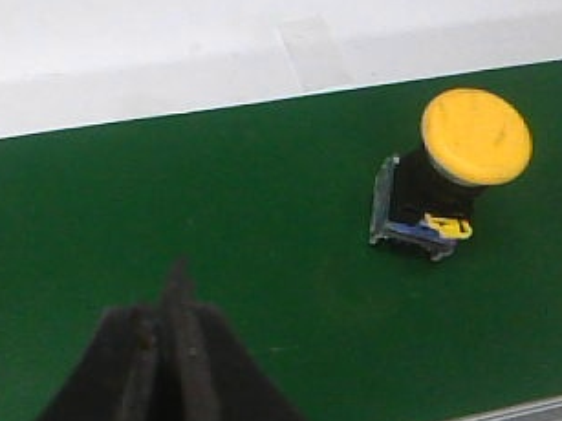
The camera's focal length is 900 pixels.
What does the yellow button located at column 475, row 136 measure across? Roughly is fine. 0.04 meters
